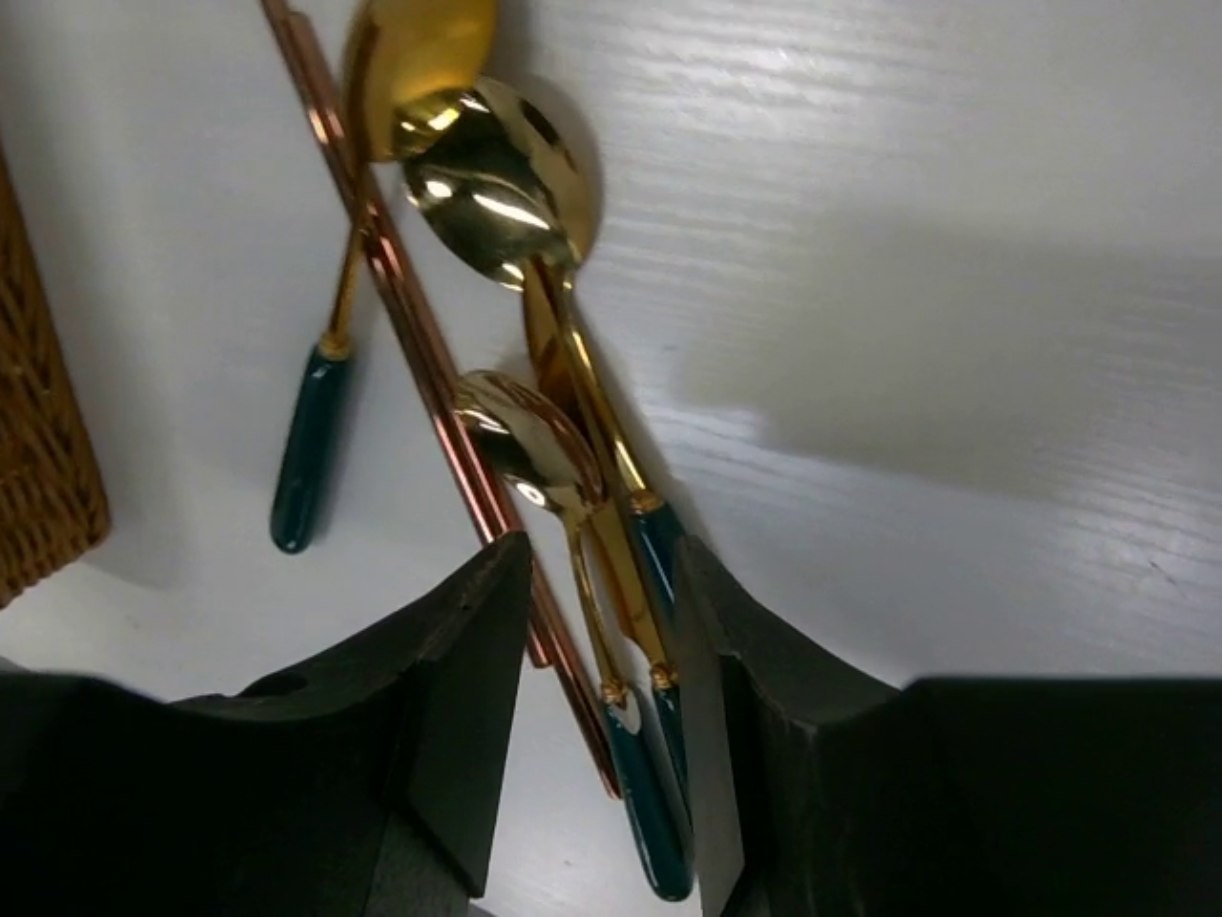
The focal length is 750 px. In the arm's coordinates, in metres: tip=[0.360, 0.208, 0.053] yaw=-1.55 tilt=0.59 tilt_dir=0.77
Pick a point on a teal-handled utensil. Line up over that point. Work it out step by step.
Teal-handled utensil: pixel (527, 440)
Going straight down, the gripper lands at: (667, 472)
Gap right in the picture ≈ -0.027 m
Gap up in the picture ≈ 0.011 m
Picture right, in the arm's axes = (cos(yaw), sin(yaw)) = (cos(-1.55), sin(-1.55)) = (0.021, -1.000)
Picture up, in the arm's axes = (-sin(yaw), cos(yaw)) = (1.000, 0.021)
Move = gap right × picture right + gap up × picture up = -0.027 × (0.021, -1.000) + 0.011 × (1.000, 0.021) = (0.010, 0.027) m
New position = tip + move = (0.360, 0.208) + (0.010, 0.027) = (0.370, 0.235) m
Length of the move = √(0.010² + 0.027²) = 0.029 m
Lined up before the move (within 0.02 m)? 0.029 ≥ 0.02, so no
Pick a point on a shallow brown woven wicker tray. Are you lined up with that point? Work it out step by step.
Shallow brown woven wicker tray: pixel (52, 497)
Going straight down, the gripper lands at: (667, 472)
Gap right in the picture ≈ -0.228 m
Gap up in the picture ≈ -0.049 m
Picture right, in the arm's axes = (cos(yaw), sin(yaw)) = (cos(-1.55), sin(-1.55)) = (0.021, -1.000)
Picture up, in the arm's axes = (-sin(yaw), cos(yaw)) = (1.000, 0.021)
Move = gap right × picture right + gap up × picture up = -0.228 × (0.021, -1.000) + (-0.049) × (1.000, 0.021) = (-0.054, 0.227) m
New position = tip + move = (0.360, 0.208) + (-0.054, 0.227) = (0.306, 0.435) m
Length of the move = √((-0.054)² + 0.227²) = 0.233 m
Lined up (within 0.02 m)? 0.233 ≥ 0.02, so no
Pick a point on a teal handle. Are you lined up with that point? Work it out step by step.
Teal handle: pixel (325, 383)
Going straight down, the gripper lands at: (667, 472)
Gap right in the picture ≈ -0.094 m
Gap up in the picture ≈ 0.011 m
Picture right, in the arm's axes = (cos(yaw), sin(yaw)) = (cos(-1.55), sin(-1.55)) = (0.021, -1.000)
Picture up, in the arm's axes = (-sin(yaw), cos(yaw)) = (1.000, 0.021)
Move = gap right × picture right + gap up × picture up = -0.094 × (0.021, -1.000) + 0.011 × (1.000, 0.021) = (0.009, 0.094) m
New position = tip + move = (0.360, 0.208) + (0.009, 0.094) = (0.369, 0.302) m
Length of the move = √(0.009² + 0.094²) = 0.094 m
Lined up (within 0.02 m)? 0.094 ≥ 0.02, so no
